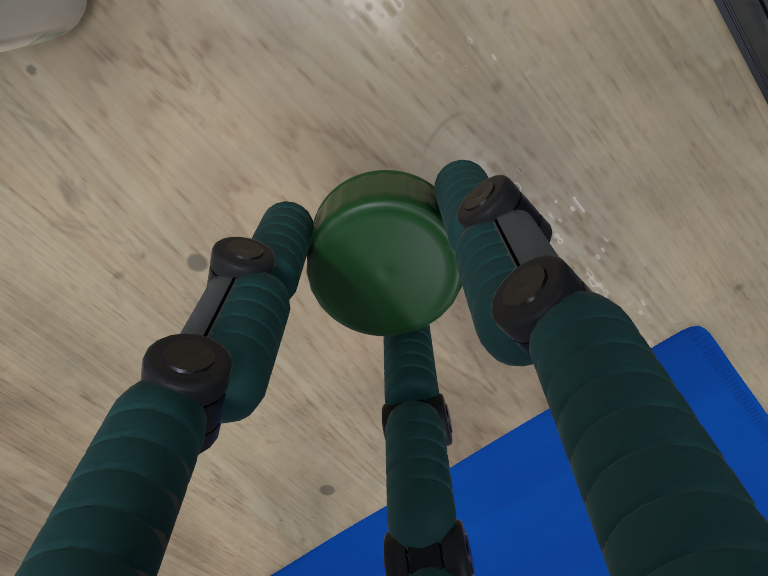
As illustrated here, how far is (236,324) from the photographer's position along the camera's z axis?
11.2 cm

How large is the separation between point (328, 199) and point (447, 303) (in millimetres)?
47

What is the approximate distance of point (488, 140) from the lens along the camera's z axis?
297 millimetres

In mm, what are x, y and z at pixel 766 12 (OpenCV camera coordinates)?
(693, -499, 1026)

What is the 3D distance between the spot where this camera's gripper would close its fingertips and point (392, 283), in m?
0.005

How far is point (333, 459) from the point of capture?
411 mm

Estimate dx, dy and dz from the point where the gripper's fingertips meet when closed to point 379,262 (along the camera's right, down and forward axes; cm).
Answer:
(-0.2, -0.2, -0.4)

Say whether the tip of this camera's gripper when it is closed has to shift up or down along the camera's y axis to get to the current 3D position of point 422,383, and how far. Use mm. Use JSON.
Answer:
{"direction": "down", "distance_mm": 32}

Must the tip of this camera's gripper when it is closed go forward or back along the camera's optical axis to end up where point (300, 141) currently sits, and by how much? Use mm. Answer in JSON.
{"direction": "forward", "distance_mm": 129}

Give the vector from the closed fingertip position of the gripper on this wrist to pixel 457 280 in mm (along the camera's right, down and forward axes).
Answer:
(21, 3, -1)

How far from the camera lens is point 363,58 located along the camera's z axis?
276 mm

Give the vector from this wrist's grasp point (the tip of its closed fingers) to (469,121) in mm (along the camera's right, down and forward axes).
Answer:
(44, -80, 125)

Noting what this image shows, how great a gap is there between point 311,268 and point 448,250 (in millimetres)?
40

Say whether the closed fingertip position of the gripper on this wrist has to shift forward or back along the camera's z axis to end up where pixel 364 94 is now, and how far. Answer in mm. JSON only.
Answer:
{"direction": "forward", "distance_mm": 118}

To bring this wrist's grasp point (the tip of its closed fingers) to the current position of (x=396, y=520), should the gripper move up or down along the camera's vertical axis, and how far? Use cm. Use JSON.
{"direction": "down", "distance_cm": 5.7}

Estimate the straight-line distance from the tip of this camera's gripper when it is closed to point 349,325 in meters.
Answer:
0.021

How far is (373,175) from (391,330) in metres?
0.047

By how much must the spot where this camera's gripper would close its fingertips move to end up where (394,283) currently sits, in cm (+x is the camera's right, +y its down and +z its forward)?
(0.3, 0.4, -0.1)

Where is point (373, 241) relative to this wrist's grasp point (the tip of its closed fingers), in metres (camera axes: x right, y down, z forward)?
(-0.003, -0.007, -0.008)

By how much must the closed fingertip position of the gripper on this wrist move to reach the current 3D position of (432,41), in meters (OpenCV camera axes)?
(0.023, -0.113, 0.106)
